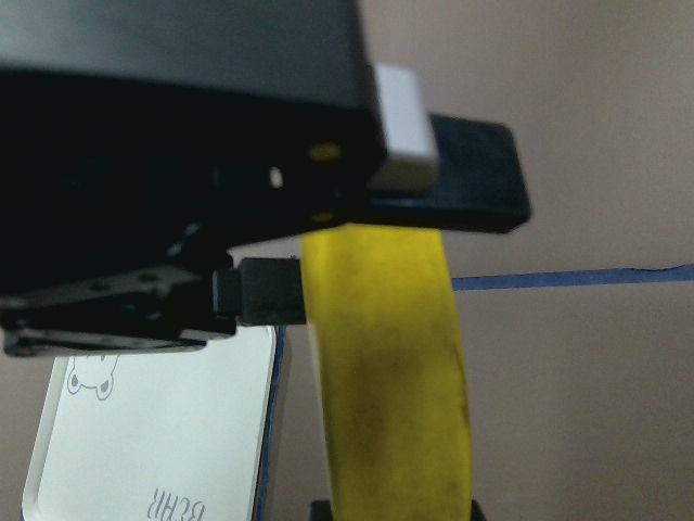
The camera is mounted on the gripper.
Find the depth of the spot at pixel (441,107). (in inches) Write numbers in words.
Seventeen inches.
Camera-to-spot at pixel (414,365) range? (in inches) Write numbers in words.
Five inches.
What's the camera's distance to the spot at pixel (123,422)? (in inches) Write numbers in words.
Twenty-two inches.
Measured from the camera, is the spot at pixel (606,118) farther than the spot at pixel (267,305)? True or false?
True.
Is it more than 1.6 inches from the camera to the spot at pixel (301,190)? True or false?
True.
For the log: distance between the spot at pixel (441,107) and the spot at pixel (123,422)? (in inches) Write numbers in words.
Nineteen inches.
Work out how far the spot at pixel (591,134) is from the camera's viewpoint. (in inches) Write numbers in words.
Fourteen inches.
